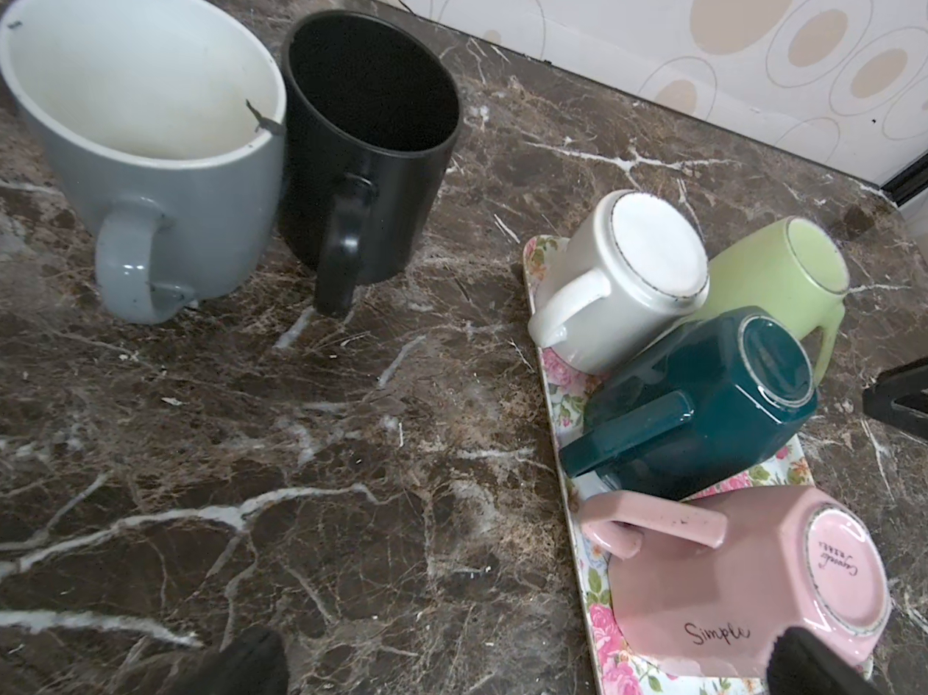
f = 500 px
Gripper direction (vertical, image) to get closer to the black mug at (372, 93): up.
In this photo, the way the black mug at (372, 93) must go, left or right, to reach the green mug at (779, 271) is right.
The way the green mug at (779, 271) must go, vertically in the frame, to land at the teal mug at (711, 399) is down.
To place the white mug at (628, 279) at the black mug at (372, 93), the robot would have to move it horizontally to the left in the image.
